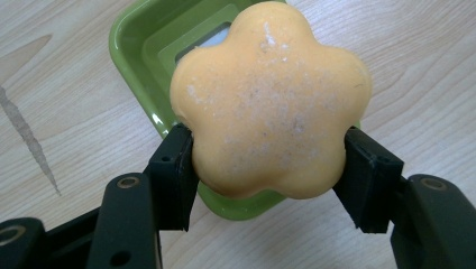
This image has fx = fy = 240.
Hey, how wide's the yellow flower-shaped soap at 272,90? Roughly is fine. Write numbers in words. sixty-three millimetres
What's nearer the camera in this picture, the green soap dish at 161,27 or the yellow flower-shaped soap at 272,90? the yellow flower-shaped soap
